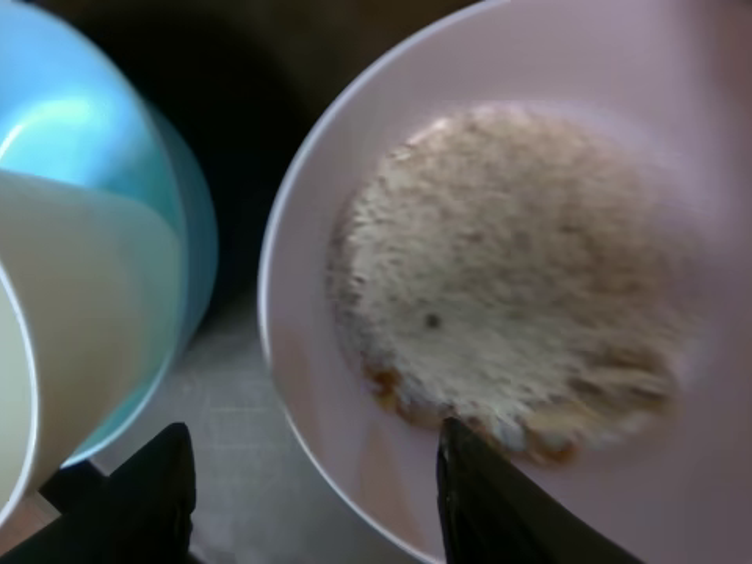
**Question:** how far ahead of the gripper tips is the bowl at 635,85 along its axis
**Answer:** Approximately 6.2 centimetres

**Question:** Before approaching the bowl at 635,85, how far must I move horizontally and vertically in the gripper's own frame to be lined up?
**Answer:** Right by 8.1 centimetres, then up by 6.3 centimetres

